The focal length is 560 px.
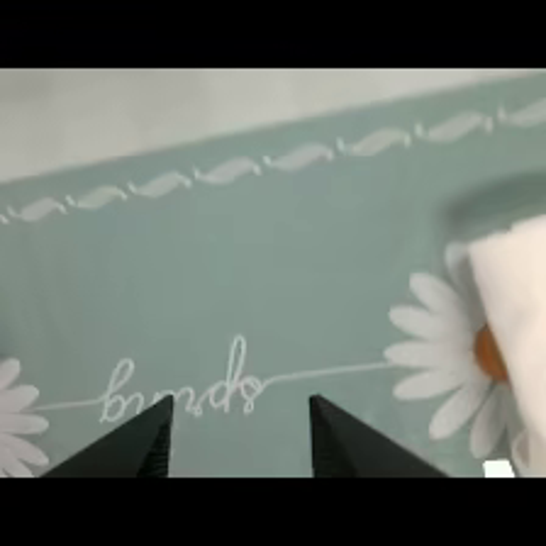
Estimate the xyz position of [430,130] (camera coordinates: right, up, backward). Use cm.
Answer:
(8.9, 8.0, -25.9)

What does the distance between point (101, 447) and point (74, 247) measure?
7.39 inches

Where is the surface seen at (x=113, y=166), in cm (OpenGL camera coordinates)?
(-6.6, 7.3, -29.8)

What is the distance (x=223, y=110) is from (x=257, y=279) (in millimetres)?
86

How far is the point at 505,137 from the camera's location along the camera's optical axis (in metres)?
0.253

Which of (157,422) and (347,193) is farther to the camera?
(347,193)

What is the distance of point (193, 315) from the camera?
0.304 meters

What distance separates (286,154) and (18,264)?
16.6cm

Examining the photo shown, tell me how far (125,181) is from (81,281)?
0.205 feet

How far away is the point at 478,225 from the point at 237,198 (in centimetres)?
11.7

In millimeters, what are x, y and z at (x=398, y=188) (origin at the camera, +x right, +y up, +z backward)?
(77, 55, -267)

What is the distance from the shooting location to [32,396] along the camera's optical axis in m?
0.340

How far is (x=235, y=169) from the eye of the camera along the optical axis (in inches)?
11.15

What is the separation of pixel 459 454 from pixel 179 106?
0.747 ft

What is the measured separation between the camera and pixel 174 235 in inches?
11.70

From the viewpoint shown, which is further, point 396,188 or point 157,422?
point 396,188

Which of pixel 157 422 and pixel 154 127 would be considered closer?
pixel 157 422

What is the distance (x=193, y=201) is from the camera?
0.291m

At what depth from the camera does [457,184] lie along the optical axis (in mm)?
261

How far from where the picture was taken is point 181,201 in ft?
0.961

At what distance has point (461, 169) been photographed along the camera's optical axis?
259 millimetres
